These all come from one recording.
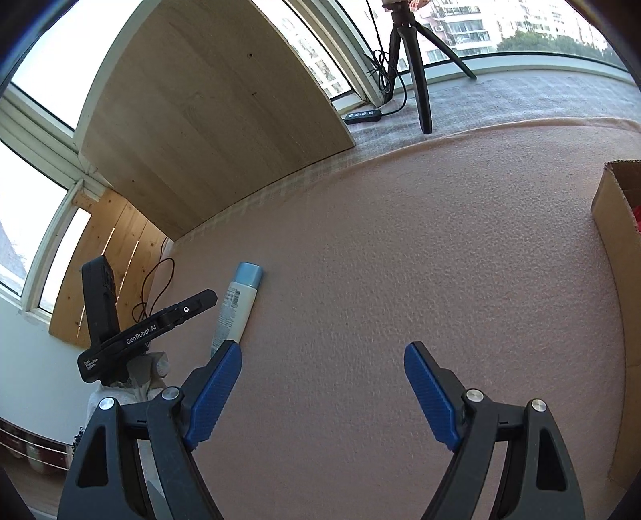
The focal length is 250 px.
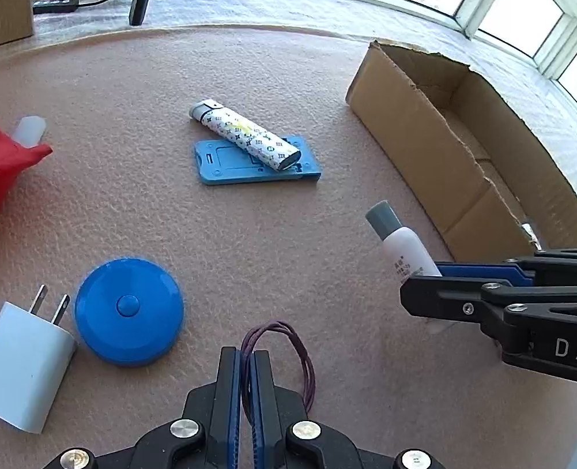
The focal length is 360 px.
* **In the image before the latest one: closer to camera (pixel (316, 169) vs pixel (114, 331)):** pixel (114, 331)
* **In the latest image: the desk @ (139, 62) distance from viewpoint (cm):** 26.1
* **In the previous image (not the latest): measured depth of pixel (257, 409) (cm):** 24.5
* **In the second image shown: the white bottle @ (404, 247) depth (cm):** 17.0
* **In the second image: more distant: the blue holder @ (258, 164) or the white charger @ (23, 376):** blue holder
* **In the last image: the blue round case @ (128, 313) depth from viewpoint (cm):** 13.8
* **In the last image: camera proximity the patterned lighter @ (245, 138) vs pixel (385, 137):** patterned lighter @ (245, 138)
